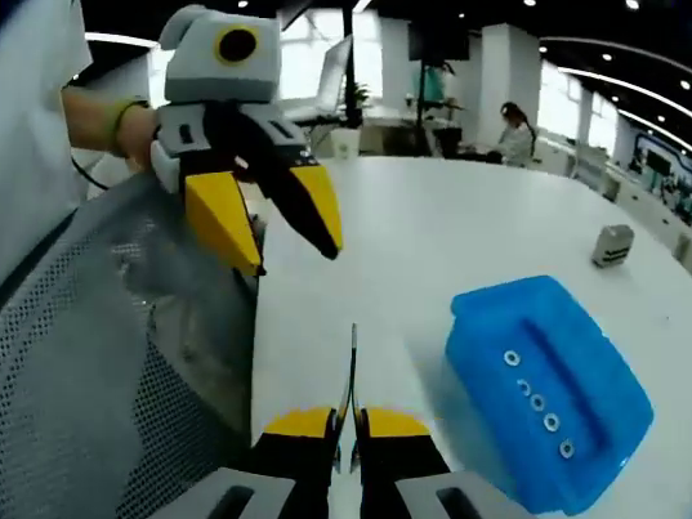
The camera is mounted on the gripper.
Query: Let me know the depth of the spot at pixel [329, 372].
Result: About 18.7 centimetres.
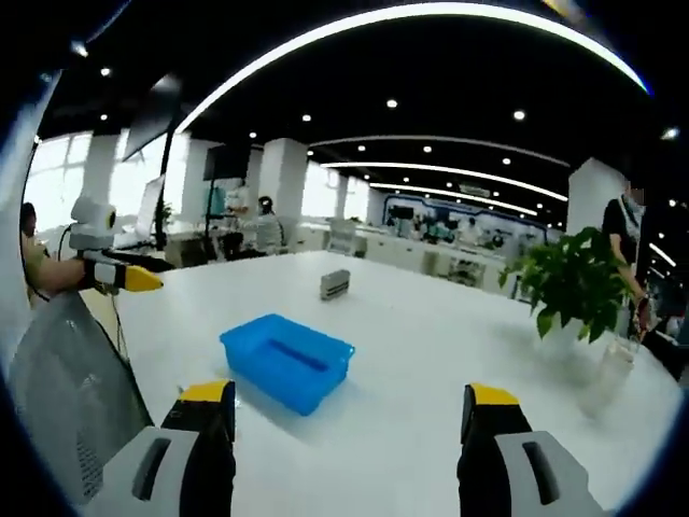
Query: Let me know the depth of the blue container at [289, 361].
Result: About 33.5 centimetres.
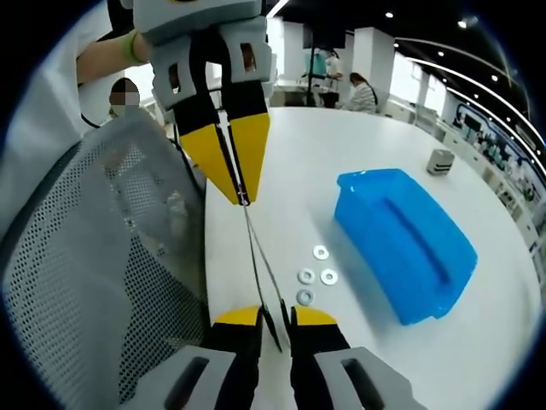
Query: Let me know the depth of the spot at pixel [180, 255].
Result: About 16.3 centimetres.
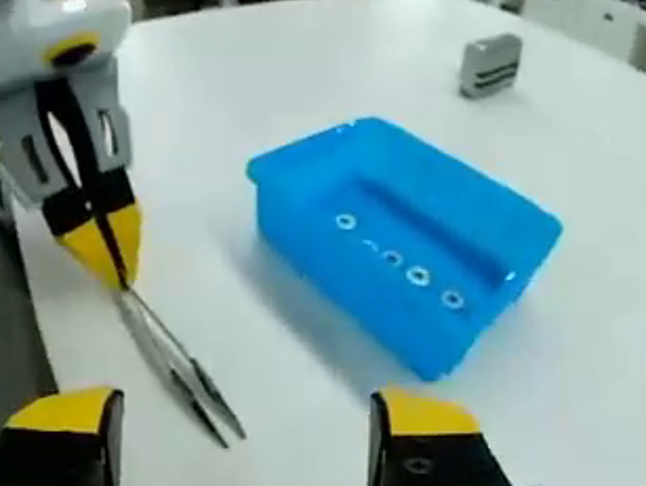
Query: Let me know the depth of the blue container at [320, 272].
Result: About 25.5 centimetres.
